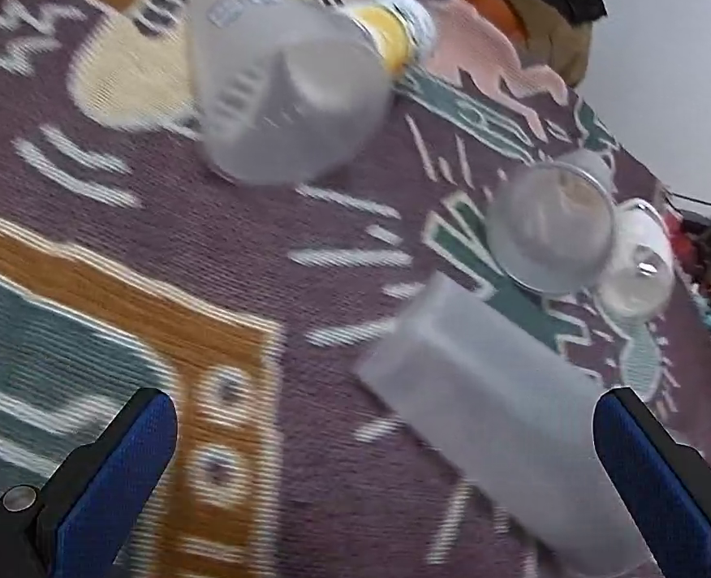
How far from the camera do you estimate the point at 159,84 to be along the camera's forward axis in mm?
223

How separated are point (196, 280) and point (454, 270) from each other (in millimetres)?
156

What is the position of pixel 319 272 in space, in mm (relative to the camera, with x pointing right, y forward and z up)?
(-16, 228, 7)

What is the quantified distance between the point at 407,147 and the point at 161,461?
10.69 inches

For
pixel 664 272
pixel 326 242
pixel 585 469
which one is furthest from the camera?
pixel 664 272

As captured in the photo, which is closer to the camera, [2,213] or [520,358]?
[2,213]

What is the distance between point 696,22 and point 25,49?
150.0cm

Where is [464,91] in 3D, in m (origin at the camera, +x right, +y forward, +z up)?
(0.102, 0.434, 0.184)

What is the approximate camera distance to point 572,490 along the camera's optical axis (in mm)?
188

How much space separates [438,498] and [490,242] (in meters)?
0.173

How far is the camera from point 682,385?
413 mm

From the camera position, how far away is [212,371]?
0.175 metres

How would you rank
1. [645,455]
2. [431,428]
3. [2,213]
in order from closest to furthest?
[645,455], [2,213], [431,428]

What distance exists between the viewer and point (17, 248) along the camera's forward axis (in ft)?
0.487

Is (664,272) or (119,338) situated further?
(664,272)

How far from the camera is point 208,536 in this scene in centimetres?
14.7

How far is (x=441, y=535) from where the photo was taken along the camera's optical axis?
19.6cm

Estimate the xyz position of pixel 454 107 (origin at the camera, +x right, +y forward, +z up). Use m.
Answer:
(0.084, 0.401, 0.154)

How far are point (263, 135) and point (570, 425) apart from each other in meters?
0.176

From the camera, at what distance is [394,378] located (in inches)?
8.04

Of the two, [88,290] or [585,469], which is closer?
[88,290]

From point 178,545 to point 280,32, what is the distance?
18.9 cm

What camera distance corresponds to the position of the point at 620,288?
371 mm
